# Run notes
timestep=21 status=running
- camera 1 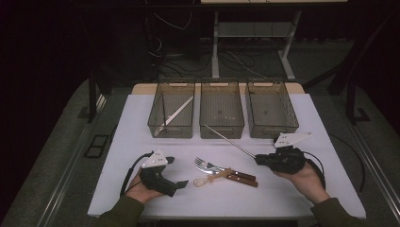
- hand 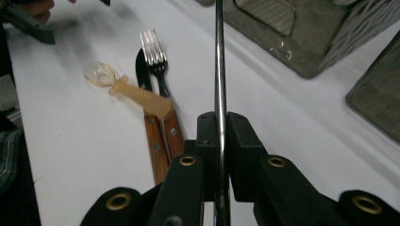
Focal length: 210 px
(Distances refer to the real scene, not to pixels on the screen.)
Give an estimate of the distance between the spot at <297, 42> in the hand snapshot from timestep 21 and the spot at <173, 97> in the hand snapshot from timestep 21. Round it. 13 centimeters.
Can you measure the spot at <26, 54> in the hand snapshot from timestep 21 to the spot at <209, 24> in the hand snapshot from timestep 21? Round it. 26 centimeters.
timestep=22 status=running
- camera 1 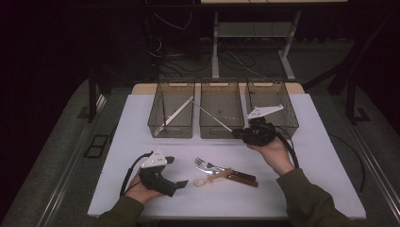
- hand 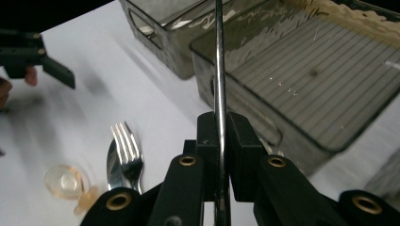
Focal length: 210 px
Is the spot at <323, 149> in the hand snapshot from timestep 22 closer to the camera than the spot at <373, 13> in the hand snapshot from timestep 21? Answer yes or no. Yes.
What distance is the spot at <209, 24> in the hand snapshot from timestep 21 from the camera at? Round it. 27 centimeters.
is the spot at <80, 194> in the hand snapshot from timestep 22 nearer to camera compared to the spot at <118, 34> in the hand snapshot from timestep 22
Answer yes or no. Yes.
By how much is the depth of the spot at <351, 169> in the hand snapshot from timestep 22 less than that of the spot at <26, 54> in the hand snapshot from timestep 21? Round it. 10 centimeters.
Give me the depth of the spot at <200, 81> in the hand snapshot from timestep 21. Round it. 22 centimeters.
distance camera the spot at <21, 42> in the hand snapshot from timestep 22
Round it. 22 centimeters.
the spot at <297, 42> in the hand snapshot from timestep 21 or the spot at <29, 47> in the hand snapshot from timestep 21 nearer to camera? The spot at <297, 42> in the hand snapshot from timestep 21.
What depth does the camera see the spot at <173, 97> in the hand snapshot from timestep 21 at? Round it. 21 centimeters.
